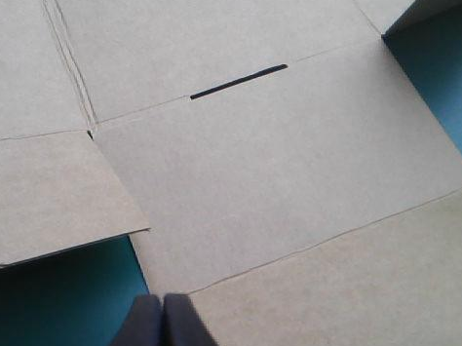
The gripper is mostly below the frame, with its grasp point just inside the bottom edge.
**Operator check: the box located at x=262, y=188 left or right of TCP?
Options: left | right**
right

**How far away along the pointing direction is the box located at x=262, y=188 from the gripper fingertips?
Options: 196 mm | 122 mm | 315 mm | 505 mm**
122 mm

